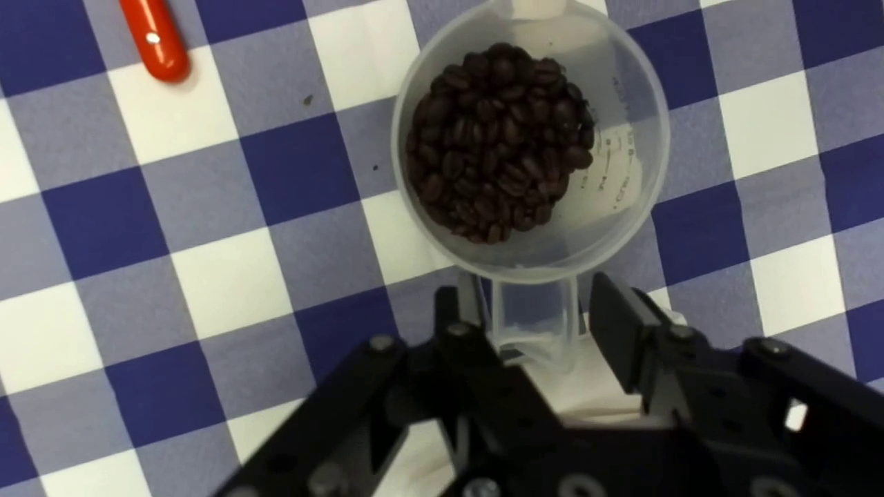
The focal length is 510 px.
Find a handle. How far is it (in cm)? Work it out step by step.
Position in the image: (167, 59)
Edge pixels: (136, 46), (176, 29)
Size in pixels = √((176 − 136)² + (46 − 29)²) = 43 px
Physical size ≈ 1.7 cm
Depth = focal length × physical size ÷ size in pixels = 510 × 1.7 ÷ 43 = 20.2 cm
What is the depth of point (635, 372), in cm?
13.4
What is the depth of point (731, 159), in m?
0.24
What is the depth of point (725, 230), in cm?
24.7
